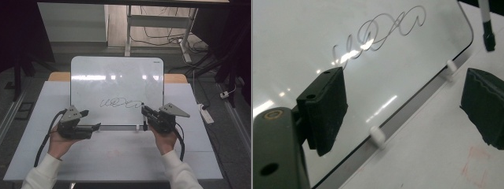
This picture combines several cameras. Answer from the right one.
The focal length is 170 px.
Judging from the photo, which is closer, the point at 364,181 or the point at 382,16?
the point at 364,181

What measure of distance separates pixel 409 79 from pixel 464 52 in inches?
7.47

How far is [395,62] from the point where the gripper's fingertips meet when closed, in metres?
0.13

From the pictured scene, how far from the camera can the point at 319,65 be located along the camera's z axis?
194 mm

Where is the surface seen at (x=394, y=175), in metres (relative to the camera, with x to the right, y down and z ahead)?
(0.020, 0.097, 0.205)

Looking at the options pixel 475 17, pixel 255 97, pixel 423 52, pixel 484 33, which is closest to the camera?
pixel 255 97

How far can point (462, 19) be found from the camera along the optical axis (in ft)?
1.02

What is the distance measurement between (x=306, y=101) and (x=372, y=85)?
143 millimetres

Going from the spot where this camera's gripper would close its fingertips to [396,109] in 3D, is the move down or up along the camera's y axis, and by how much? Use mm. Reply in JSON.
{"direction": "down", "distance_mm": 25}

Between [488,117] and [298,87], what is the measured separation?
172mm

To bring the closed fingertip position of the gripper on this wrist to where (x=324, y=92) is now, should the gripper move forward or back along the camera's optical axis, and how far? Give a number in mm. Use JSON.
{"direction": "back", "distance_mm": 25}

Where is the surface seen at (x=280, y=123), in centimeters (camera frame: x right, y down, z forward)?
(-3.8, 1.1, 7.0)

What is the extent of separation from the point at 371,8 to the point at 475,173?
25.1 cm

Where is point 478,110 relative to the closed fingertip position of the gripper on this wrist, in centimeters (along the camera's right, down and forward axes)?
(4.0, 1.3, -1.8)

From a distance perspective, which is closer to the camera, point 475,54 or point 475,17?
point 475,54

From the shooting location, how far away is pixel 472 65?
32.3 centimetres

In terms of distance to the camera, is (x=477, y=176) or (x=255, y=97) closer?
(x=255, y=97)

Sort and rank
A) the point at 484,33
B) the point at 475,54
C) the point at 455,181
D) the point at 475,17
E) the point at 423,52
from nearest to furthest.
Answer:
the point at 455,181 < the point at 484,33 < the point at 423,52 < the point at 475,54 < the point at 475,17

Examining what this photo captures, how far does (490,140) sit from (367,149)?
0.557 feet

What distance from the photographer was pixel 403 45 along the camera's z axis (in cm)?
24.4

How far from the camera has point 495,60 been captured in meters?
0.33

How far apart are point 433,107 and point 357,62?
138 mm

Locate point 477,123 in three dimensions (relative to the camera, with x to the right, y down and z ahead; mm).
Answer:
(55, 16, 90)

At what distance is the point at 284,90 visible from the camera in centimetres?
17.8

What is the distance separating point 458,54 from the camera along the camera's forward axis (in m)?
0.29

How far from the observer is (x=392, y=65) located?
9.14 inches

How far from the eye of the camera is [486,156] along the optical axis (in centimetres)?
21.0
